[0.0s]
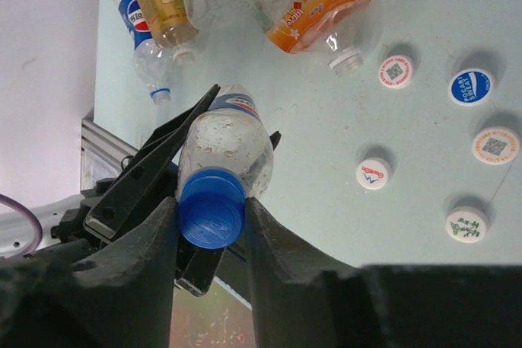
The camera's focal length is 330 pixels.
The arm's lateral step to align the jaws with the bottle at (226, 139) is 0.3 inches to the right.
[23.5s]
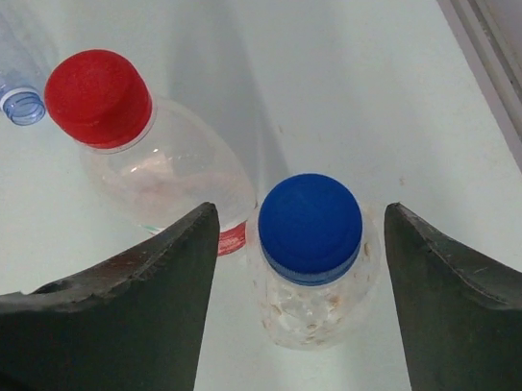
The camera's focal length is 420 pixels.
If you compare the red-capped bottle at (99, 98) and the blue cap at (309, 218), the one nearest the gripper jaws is the blue cap.
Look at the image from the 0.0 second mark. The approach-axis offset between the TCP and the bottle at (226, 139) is 1.5 inches.
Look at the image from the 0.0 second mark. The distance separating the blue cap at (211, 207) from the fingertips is 0.5 inches.
